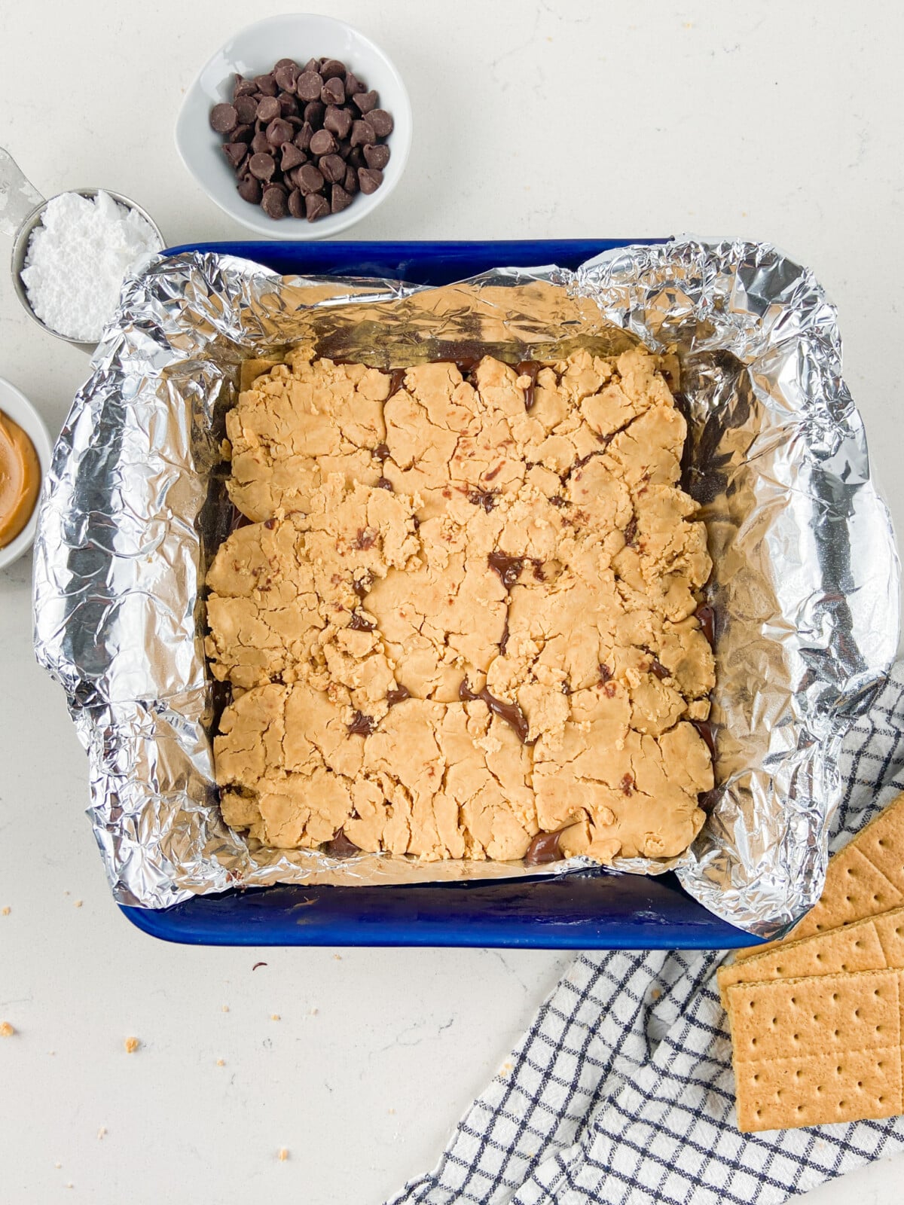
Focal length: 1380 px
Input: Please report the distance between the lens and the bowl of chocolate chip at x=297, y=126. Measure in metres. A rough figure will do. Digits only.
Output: 0.55
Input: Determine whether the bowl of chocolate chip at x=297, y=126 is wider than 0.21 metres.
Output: No
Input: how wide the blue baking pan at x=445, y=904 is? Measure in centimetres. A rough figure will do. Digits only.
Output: 26
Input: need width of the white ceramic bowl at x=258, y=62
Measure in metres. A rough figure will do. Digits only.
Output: 0.09
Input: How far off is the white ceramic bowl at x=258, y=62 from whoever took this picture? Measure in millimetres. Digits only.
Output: 558
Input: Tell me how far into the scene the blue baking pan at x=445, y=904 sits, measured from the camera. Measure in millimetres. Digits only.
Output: 513
